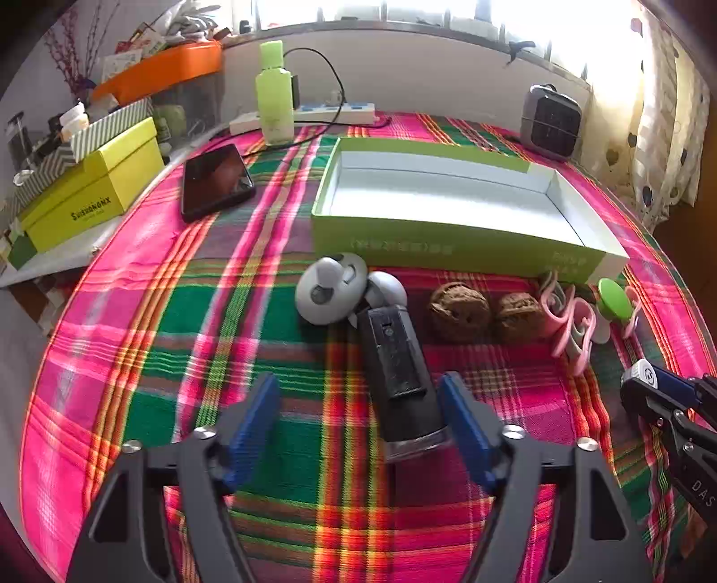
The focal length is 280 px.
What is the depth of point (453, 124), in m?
0.420
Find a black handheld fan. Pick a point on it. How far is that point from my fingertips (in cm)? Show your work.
Where the fingertips would meet: at (358, 376), depth ≈ 13.1 cm
Black handheld fan: at (394, 358), depth ≈ 10.9 cm
Forward = object depth − fingertip depth = 10.9 − 13.1 = -2.2 cm
Right of the fingertips ≈ 1.5 cm
Down from the fingertips ≈ -1.3 cm
Straight-line distance = √(forward² + right² + down²) = √((-2.2)² + 1.5² + (-1.3)²) = 3.0 cm
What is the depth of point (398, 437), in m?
0.093
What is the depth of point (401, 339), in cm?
11.5
